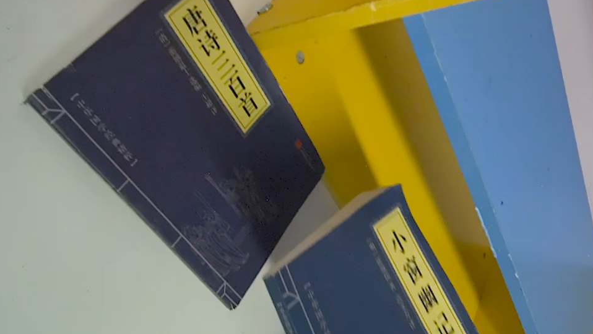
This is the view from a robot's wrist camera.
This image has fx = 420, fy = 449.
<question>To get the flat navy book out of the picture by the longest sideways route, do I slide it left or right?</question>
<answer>right</answer>
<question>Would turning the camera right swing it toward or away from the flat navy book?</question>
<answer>away from</answer>
